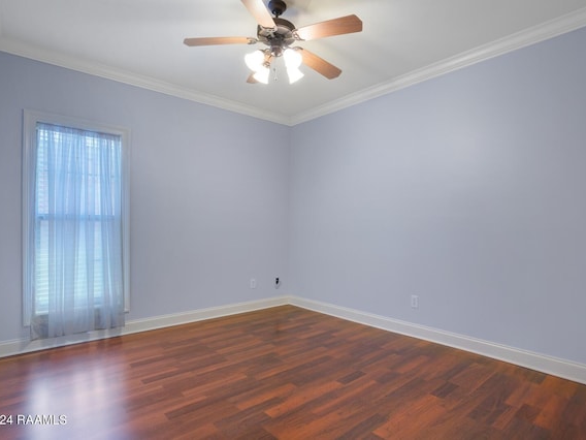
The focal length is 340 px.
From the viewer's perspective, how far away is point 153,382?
2.47m

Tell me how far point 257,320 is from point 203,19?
3.07 metres

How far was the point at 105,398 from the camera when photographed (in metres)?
2.24

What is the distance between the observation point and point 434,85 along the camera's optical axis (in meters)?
3.35

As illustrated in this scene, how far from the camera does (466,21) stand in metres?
2.55

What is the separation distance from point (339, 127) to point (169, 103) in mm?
2018

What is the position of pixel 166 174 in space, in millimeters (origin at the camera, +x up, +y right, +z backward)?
(511, -1403, -3872)

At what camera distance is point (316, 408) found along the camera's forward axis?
6.91 ft

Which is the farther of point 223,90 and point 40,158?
point 223,90

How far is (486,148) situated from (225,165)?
9.52 ft

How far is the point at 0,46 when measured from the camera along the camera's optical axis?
116 inches

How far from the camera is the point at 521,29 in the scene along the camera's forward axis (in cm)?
265

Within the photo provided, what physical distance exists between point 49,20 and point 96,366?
2.69 metres

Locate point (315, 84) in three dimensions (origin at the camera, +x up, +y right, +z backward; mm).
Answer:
(1482, 245, -3746)

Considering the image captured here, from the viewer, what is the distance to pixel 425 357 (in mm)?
2903

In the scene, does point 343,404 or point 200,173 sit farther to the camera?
point 200,173

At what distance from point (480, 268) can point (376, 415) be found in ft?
5.49

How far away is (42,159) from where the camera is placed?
311 centimetres

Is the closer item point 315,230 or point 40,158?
point 40,158

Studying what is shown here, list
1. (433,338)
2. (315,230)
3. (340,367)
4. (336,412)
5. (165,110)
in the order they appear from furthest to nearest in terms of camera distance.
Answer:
(315,230), (165,110), (433,338), (340,367), (336,412)

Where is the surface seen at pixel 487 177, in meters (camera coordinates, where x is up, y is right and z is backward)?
(0.37, 1.70, -2.95)

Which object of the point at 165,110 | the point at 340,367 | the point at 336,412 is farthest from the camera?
the point at 165,110

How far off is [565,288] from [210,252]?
348cm
